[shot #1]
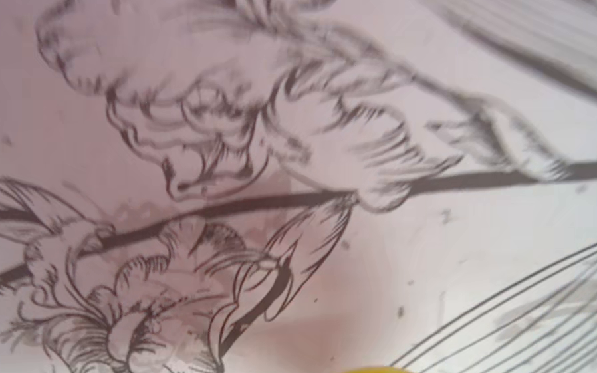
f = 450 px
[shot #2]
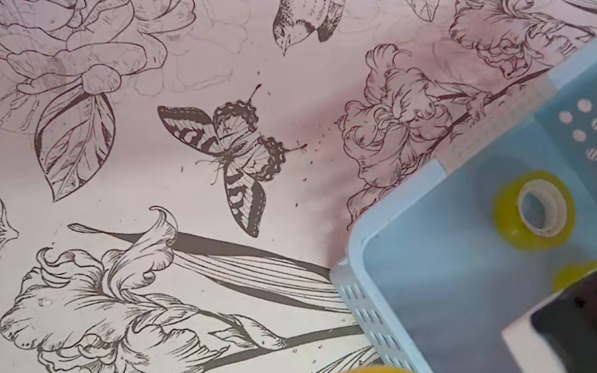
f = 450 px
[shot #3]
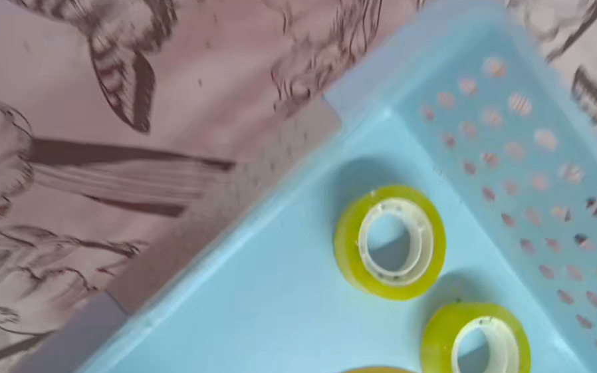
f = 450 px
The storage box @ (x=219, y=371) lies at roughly 198 mm from the camera.
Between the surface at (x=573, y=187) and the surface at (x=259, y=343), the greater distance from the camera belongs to the surface at (x=259, y=343).
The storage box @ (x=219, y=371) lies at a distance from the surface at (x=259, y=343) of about 21 mm.
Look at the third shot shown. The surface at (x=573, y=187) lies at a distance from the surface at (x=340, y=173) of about 97 mm.
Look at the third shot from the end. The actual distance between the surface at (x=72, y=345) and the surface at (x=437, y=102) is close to 126 mm.
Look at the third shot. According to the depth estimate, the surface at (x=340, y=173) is 218 mm from the camera.
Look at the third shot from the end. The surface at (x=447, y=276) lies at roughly 134 mm from the camera.
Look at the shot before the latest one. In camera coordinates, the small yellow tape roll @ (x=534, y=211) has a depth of 311 mm.
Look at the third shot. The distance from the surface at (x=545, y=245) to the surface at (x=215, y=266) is 150 mm.
